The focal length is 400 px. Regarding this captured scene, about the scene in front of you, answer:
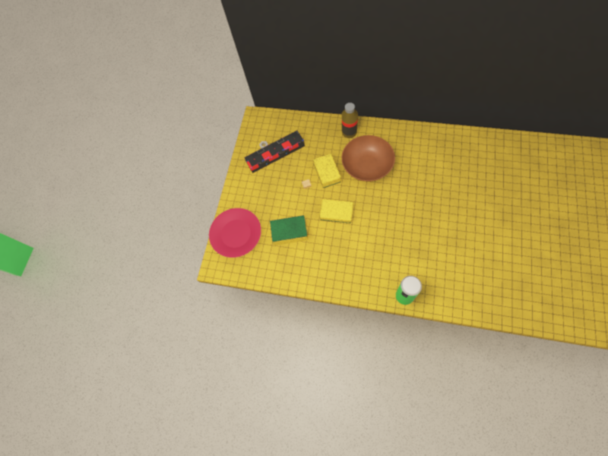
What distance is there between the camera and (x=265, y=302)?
193.3 cm

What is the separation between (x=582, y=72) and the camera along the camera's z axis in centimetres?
116.2

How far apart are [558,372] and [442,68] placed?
1.36 meters

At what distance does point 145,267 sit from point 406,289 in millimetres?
1494

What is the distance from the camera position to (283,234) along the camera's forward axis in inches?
48.02

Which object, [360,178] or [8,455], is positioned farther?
[8,455]

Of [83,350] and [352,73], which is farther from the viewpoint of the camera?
[83,350]

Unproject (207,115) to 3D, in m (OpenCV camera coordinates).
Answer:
(-0.576, -0.671, 2.384)

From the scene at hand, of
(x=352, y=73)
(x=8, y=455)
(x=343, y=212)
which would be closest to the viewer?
(x=343, y=212)

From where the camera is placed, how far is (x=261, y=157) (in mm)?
1332

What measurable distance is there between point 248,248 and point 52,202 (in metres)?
1.62

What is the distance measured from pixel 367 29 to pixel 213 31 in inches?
71.31

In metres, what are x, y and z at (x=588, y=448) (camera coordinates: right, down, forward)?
(1.128, 0.872, 1.589)

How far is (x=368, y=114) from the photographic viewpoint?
1.51 metres

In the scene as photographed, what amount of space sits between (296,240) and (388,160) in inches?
15.73

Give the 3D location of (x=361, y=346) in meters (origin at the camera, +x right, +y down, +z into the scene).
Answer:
(0.260, 0.535, 1.815)

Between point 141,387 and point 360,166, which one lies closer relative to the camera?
point 360,166

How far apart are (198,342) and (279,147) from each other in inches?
41.85

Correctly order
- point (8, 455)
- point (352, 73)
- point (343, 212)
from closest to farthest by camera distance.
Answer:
point (343, 212) → point (352, 73) → point (8, 455)

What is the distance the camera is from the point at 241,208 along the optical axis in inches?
50.89

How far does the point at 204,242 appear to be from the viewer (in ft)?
6.83

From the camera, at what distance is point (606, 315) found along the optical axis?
1083 mm

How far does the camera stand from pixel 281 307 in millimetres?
1916
